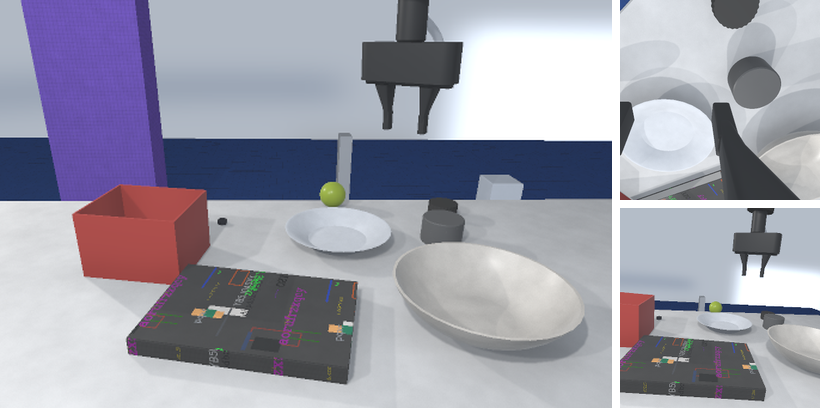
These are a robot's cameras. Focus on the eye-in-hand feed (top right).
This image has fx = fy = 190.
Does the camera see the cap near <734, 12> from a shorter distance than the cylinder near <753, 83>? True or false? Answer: True.
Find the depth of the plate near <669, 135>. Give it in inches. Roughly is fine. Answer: From the lens, the plate near <669, 135> is about 12in away.
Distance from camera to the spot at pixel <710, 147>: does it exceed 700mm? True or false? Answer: False.
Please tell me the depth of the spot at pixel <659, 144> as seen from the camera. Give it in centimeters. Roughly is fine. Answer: The z-distance from the camera to the spot at pixel <659, 144> is 30cm.
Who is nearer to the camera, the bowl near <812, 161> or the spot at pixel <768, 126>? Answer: For the bowl near <812, 161> versus the spot at pixel <768, 126>, closer to the camera is the spot at pixel <768, 126>.
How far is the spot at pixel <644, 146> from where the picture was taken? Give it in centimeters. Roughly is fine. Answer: Along the camera's viewing axis, the spot at pixel <644, 146> is 30cm out.
